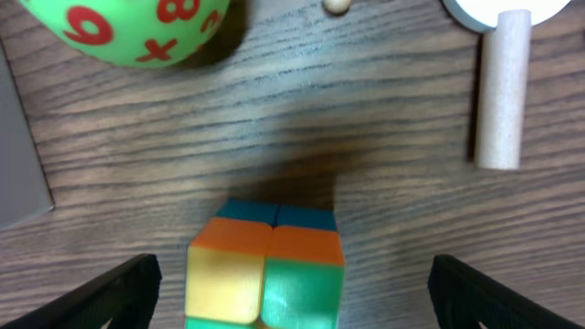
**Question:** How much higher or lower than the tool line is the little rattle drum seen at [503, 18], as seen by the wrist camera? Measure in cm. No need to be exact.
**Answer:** up by 7 centimetres

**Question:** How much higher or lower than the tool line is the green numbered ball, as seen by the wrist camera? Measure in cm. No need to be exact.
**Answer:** up by 7 centimetres

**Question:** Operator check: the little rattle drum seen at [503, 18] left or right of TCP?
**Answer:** right

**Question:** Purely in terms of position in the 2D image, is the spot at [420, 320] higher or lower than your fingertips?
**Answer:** lower

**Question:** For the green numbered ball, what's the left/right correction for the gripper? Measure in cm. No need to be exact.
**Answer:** left by 4 centimetres

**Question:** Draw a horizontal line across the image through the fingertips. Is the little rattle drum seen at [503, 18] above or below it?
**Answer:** above

